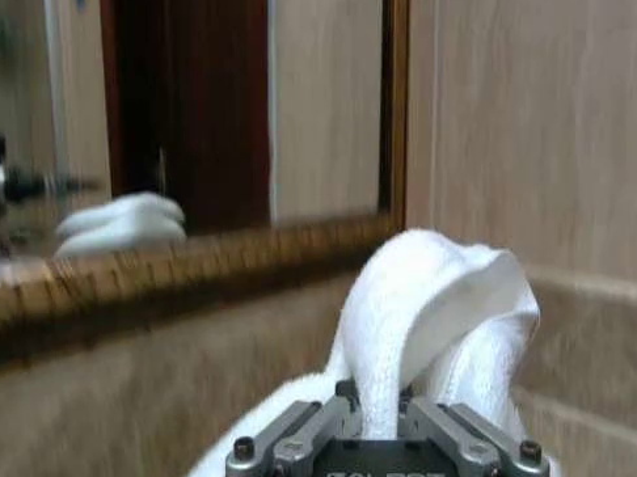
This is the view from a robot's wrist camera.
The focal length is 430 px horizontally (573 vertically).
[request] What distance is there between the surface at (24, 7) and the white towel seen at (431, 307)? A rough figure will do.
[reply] 78 in
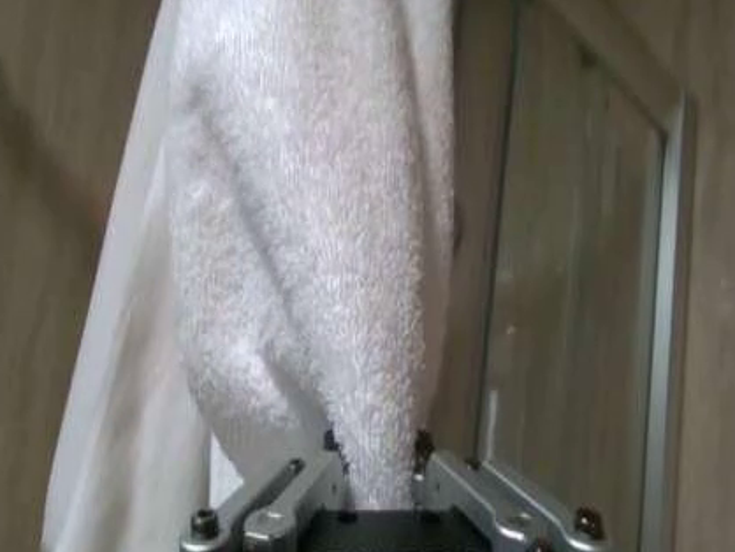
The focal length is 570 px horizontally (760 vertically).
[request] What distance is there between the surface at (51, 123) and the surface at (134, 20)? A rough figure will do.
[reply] 9 in
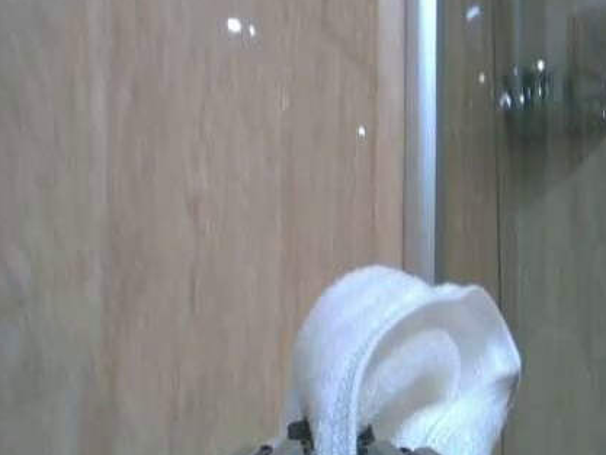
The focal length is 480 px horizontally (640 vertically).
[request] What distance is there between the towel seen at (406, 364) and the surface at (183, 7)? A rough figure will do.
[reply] 9 in
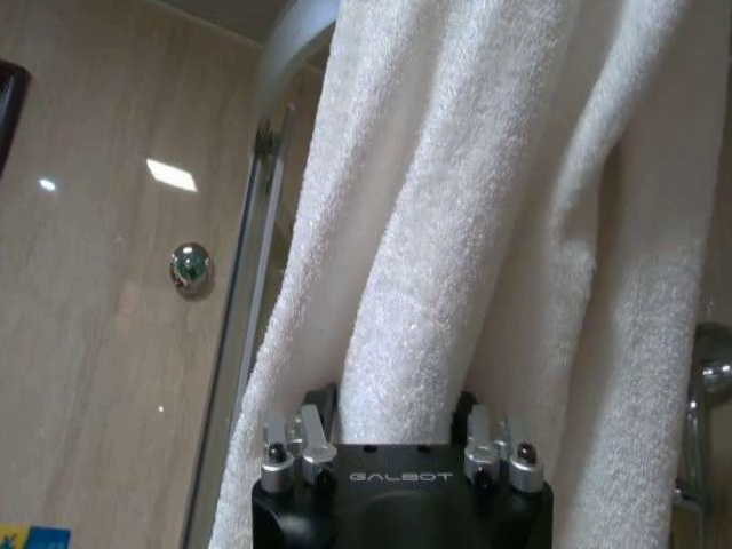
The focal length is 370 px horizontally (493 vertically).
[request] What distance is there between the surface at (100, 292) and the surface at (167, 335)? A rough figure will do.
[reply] 7 in
